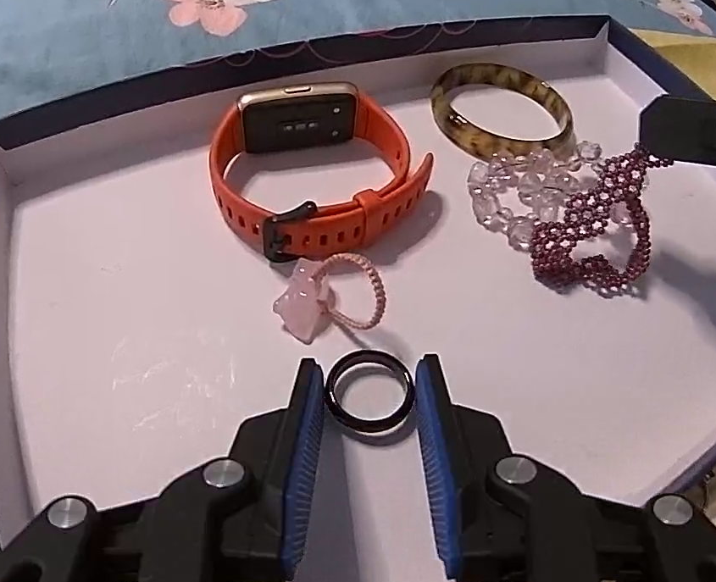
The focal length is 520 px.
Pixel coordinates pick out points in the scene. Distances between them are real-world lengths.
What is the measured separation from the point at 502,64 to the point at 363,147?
8.9 cm

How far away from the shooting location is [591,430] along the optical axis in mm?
134

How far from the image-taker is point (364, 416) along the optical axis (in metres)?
0.13

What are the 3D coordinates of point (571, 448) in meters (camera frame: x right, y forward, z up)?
(0.058, 0.131, -0.044)

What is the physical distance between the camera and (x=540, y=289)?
0.16m

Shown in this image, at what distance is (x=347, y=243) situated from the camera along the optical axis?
157 mm

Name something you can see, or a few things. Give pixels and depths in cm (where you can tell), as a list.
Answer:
- pale pink charm [331, 299]: 15.3 cm
- clear crystal bead bracelet [511, 196]
- orange watch band [315, 193]
- purple beaded bracelet [598, 231]
- mottled amber bangle [502, 109]
- small dark ring [369, 395]

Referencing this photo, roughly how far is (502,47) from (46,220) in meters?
0.21

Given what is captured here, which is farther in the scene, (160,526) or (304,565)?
(304,565)

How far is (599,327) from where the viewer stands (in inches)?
6.05

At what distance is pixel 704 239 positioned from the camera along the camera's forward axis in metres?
0.18

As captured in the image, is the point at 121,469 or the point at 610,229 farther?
the point at 610,229

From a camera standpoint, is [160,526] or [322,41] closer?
[160,526]

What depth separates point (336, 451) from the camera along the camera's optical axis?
0.13 metres

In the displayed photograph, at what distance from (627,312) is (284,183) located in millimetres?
125

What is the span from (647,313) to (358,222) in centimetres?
10.2

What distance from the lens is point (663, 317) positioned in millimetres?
157

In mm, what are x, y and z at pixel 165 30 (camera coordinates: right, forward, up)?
(-147, 338, 192)
